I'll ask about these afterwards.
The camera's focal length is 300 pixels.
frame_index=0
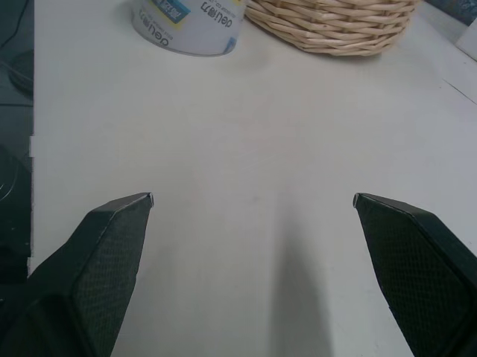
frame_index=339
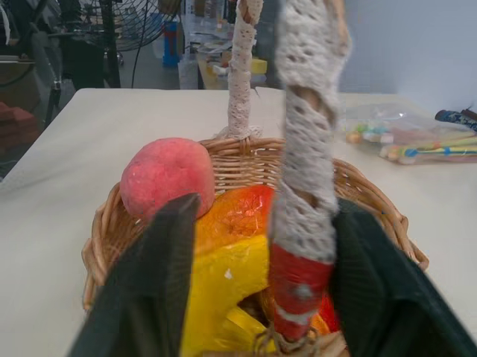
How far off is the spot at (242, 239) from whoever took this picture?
~7.3 inches.
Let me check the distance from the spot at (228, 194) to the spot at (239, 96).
~3.1 inches.
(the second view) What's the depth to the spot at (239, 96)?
~9.2 inches.
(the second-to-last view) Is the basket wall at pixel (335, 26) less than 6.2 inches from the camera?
No.
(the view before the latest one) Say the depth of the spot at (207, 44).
~8.6 inches.
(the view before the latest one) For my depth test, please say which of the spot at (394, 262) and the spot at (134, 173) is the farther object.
The spot at (134, 173).
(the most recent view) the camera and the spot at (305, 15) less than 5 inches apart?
Yes.
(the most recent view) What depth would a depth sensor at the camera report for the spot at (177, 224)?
~3.0 inches.
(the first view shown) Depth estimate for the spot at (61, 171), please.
~5.2 inches.
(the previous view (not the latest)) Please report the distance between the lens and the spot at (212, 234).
~5.0 inches.
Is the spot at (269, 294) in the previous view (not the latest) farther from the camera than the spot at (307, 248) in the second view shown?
Yes.
